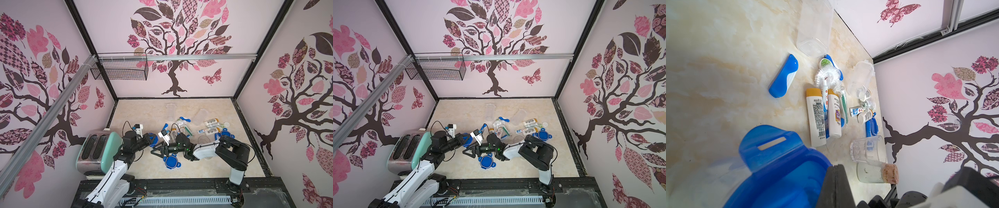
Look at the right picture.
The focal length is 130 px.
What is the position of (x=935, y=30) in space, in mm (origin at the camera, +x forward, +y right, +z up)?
(717, 580, 390)

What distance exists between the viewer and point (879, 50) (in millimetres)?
862

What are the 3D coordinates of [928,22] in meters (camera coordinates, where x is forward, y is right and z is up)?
(0.663, 0.499, 0.401)

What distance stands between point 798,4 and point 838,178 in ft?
1.258

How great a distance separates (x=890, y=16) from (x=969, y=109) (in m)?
0.562

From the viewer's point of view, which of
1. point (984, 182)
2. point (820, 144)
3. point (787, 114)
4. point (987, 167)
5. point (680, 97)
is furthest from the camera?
point (987, 167)

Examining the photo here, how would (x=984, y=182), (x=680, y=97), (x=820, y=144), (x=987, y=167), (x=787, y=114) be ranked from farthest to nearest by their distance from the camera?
(x=987, y=167) > (x=820, y=144) > (x=787, y=114) > (x=680, y=97) > (x=984, y=182)

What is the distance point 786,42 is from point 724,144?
0.672 ft

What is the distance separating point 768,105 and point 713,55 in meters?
0.094

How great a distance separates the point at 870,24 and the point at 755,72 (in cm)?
64.3

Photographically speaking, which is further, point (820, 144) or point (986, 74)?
point (986, 74)

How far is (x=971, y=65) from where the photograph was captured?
628 millimetres

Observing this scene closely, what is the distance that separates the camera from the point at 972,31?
64.1 cm

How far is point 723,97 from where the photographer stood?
172mm

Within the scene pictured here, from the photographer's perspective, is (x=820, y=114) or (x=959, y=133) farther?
(x=959, y=133)

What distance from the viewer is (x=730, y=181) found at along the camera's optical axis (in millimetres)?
166

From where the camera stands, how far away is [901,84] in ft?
2.649

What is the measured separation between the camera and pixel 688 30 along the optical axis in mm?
155

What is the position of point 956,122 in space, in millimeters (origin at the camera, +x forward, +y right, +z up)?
(635, 611, -84)

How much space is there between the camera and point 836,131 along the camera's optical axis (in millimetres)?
304

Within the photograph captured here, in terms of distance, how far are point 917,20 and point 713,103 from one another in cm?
85.5

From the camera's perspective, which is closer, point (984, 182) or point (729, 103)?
point (984, 182)

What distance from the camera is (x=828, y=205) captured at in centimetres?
6.3
